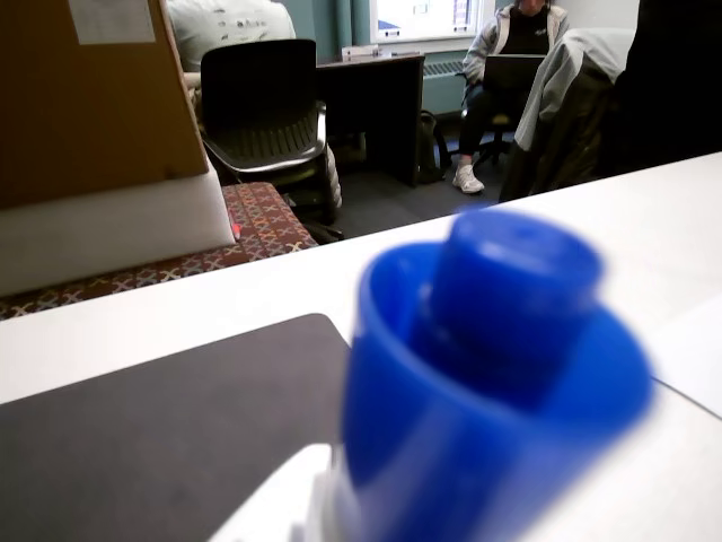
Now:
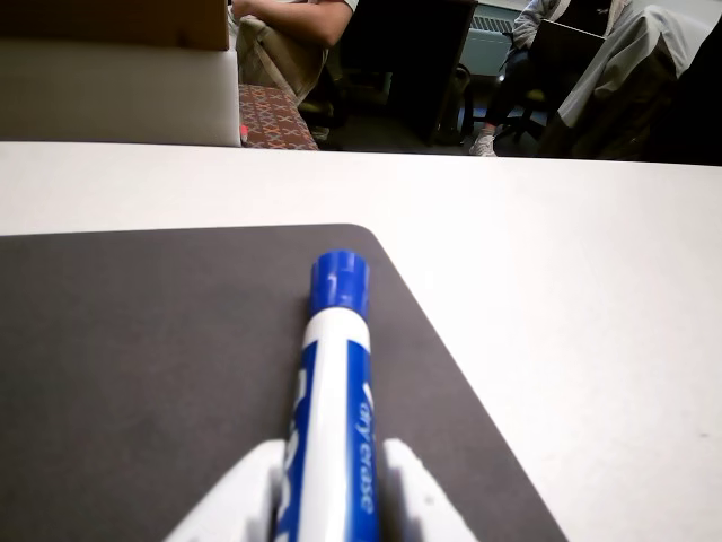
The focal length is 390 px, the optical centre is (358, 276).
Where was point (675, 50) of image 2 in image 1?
[603, 61]
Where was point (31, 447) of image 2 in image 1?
[110, 522]
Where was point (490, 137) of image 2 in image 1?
[468, 166]
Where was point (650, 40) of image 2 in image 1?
[574, 61]
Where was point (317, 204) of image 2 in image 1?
[285, 303]
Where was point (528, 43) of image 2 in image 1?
[480, 77]
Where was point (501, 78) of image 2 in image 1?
[464, 112]
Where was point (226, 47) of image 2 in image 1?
[206, 170]
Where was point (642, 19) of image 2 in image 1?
[563, 46]
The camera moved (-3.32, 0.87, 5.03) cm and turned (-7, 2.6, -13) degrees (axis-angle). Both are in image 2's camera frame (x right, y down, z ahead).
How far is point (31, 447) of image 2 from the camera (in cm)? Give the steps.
Match in image 1: (110, 522)
Lens distortion: small
Corrected for the turn = (110, 522) rotated by (7, -2.6, 13) degrees = (57, 406)
Parallax in y = 406 − 447 = -41 px
Pixels from centre = 406 − 276 = 130 px
Depth = (focal length × move down − pixels from centre × move ahead) / parallax = (390 × 0.87 − 130 × 5.03) / (-41) = (339.3 − 653.9) / (-41) = -314.6 / (-41) = 7.7 cm
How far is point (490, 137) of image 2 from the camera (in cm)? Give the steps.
Match in image 1: (468, 166)
Lens distortion: small
Corrected for the turn = (468, 166) rotated by (7, -2.6, 13) degrees = (481, 142)
Parallax in x = 481 − 490 = -9 px, too small to triangulate
Depth ≈ 219.6 cm
